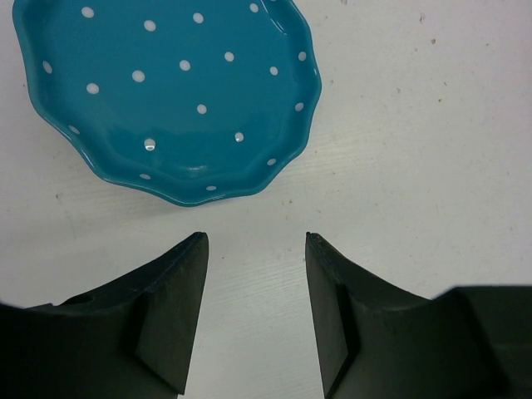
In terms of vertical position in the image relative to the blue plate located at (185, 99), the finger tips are further down.
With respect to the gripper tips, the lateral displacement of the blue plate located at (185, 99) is 5.1 centimeters to the left.
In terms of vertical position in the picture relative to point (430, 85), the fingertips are further down.
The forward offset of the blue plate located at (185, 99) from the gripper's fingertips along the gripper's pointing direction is 11.5 centimeters.
